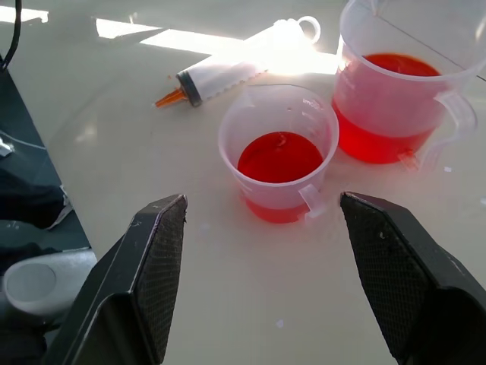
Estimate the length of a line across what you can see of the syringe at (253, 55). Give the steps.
True size: about 21.0 cm
Endpoints: (156, 106), (317, 22)
Size in pixels = sqrt((317 - 156)^2 + (106 - 22)^2) = 182 px
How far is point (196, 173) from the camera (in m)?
0.285
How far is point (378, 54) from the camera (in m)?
0.249
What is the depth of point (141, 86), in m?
0.343
